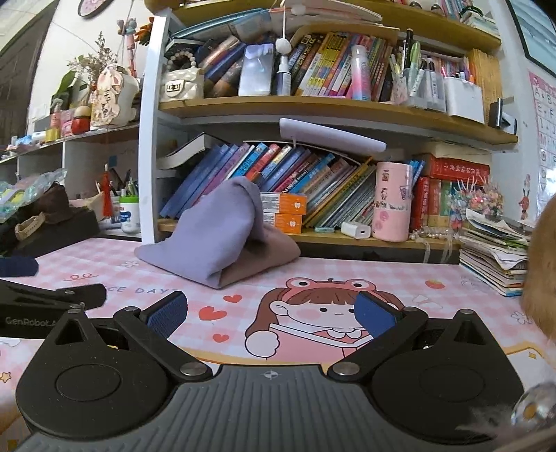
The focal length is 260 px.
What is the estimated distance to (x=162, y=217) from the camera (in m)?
0.642

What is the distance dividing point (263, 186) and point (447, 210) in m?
0.500

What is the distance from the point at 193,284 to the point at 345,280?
0.239m

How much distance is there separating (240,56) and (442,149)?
54.1 centimetres

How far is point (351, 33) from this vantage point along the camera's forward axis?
0.477 metres

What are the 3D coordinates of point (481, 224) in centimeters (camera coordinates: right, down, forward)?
(43.8, -1.7, 40.5)

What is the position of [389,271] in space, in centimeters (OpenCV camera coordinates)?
(22.3, 7.2, 44.5)

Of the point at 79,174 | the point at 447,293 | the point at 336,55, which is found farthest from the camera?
the point at 79,174

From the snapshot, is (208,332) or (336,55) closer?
(208,332)

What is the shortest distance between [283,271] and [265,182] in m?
0.240

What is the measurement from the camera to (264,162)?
0.583 meters

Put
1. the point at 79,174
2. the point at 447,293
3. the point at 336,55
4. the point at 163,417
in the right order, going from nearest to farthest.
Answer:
the point at 163,417 < the point at 447,293 < the point at 336,55 < the point at 79,174

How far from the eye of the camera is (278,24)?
46.8 cm

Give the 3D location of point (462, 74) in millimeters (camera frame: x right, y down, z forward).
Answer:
(450, -368, 394)

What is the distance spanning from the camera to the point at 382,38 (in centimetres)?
46.7

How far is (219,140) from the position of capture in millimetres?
633

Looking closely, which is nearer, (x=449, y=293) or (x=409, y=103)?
(x=449, y=293)

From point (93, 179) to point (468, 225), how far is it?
3.806 feet

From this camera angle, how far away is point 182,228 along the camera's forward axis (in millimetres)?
420

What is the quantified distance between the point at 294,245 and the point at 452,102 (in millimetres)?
474

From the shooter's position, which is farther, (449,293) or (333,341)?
(449,293)

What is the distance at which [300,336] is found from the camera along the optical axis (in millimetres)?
254

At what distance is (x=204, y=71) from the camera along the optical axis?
526 millimetres
